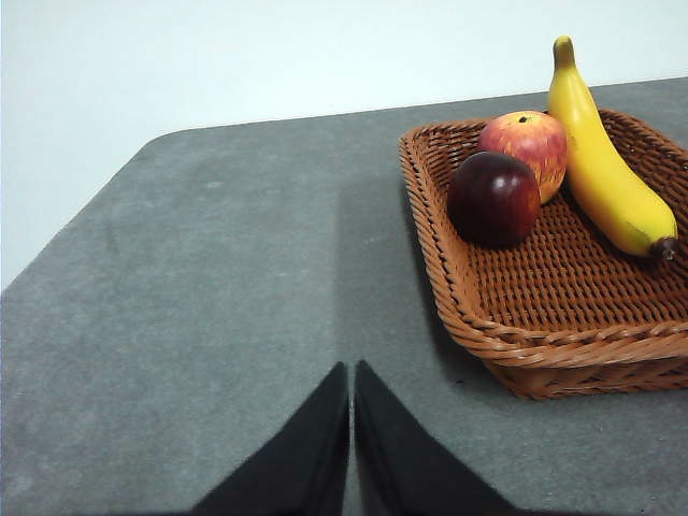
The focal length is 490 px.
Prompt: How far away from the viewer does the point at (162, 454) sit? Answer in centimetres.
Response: Roughly 24.8 centimetres.

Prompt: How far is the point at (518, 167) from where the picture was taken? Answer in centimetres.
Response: Roughly 33.3 centimetres.

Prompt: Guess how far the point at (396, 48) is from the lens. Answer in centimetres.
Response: Roughly 66.2 centimetres.

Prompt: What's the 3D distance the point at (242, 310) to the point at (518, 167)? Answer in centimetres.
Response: Roughly 21.4 centimetres.

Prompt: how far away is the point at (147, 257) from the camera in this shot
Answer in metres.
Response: Roughly 0.415 metres.

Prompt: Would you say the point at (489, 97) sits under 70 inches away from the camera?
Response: Yes.

